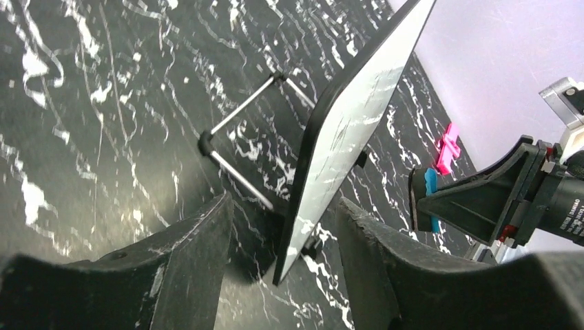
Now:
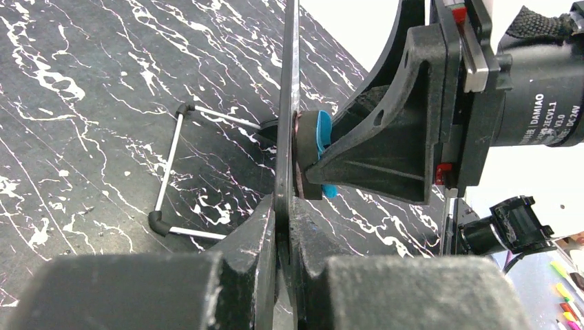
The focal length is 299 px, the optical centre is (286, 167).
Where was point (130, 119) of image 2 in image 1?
[205, 39]
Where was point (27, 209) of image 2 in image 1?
[100, 69]
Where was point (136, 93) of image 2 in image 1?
[218, 21]
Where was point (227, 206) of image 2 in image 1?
[259, 145]
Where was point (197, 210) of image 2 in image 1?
[232, 136]
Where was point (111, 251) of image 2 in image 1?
[149, 133]
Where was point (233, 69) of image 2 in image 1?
[309, 39]
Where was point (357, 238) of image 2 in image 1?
hidden
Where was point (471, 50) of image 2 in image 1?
moved
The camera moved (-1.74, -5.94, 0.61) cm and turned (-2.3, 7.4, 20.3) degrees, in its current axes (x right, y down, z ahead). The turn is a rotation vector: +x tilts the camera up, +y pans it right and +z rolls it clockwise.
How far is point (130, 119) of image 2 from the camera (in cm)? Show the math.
Same point in image 1: (205, 39)
Lens distortion: small
Without the rotation = (205, 39) rotated by (2.3, -7.4, -20.3) degrees = (115, 63)
Disparity in y = 63 - 119 = -56 px
Pixels from centre = 63 - 167 = -104 px
Depth = (focal length · move down - pixels from centre · move ahead) / disparity = (299 · (-5.94) - (-104) · 0.61) / (-56) = (-1776.06 - (-63.44)) / (-56) = -1712.62 / (-56) = 30.6 cm
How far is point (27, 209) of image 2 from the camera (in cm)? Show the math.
Same point in image 1: (100, 69)
Lens distortion: small
Without the rotation = (100, 69) rotated by (2.3, -7.4, -20.3) degrees = (11, 131)
Disparity in y = 131 - 209 = -78 px
Pixels from centre = 131 - 167 = -36 px
Depth = (focal length · move down - pixels from centre · move ahead) / disparity = (299 · (-5.94) - (-36) · 0.61) / (-78) = (-1776.06 - (-21.96)) / (-78) = -1754.1 / (-78) = 22.5 cm
